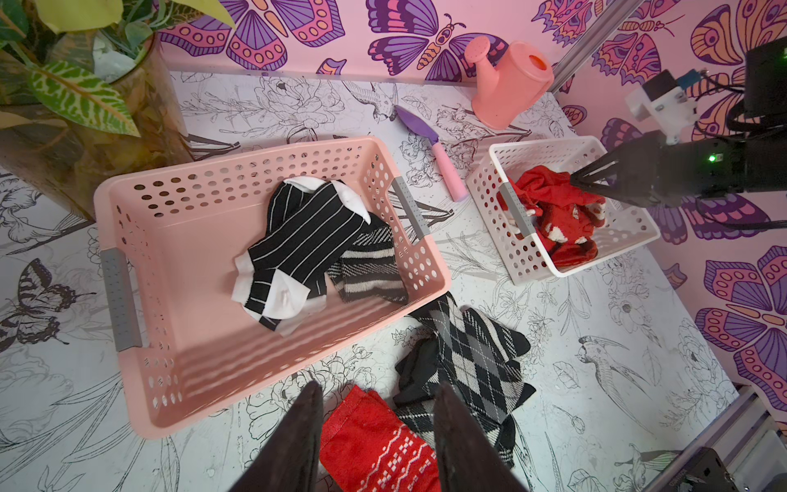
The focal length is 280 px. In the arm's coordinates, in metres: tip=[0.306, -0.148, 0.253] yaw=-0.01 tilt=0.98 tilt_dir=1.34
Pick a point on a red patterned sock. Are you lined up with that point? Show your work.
Red patterned sock: pixel (373, 453)
Going straight down, the gripper lands at: (312, 395)
Offset right in the image ~ 0.060 m
Offset up in the image ~ -0.048 m
Image right, in the arm's axes = (cos(yaw), sin(yaw)) = (cos(-0.01), sin(-0.01)) = (1.000, -0.010)
Image up, in the arm's axes = (-sin(yaw), cos(yaw)) = (0.010, 1.000)
Move = offset right * image right + offset up * image up = 0.060 * (1.000, -0.010) + (-0.048) * (0.010, 1.000) = (0.060, -0.049) m
New position = tip + move = (0.306, -0.148) + (0.060, -0.049) = (0.366, -0.197) m
Length of the move = sqrt(0.060**2 + (-0.049)**2) = 0.077 m
Lined up (within 0.02 m)? 0.077 >= 0.02, so no
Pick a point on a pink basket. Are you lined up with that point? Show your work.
Pink basket: pixel (178, 217)
Going straight down, the gripper lands at: (312, 395)
Offset right in the image ~ -0.170 m
Offset up in the image ~ 0.169 m
Image right, in the arm's axes = (cos(yaw), sin(yaw)) = (cos(-0.01), sin(-0.01)) = (1.000, -0.010)
Image up, in the arm's axes = (-sin(yaw), cos(yaw)) = (0.010, 1.000)
Move = offset right * image right + offset up * image up = -0.170 * (1.000, -0.010) + 0.169 * (0.010, 1.000) = (-0.168, 0.171) m
New position = tip + move = (0.306, -0.148) + (-0.168, 0.171) = (0.138, 0.023) m
Length of the move = sqrt((-0.168)**2 + 0.171**2) = 0.240 m
Lined up (within 0.02 m)? 0.240 >= 0.02, so no
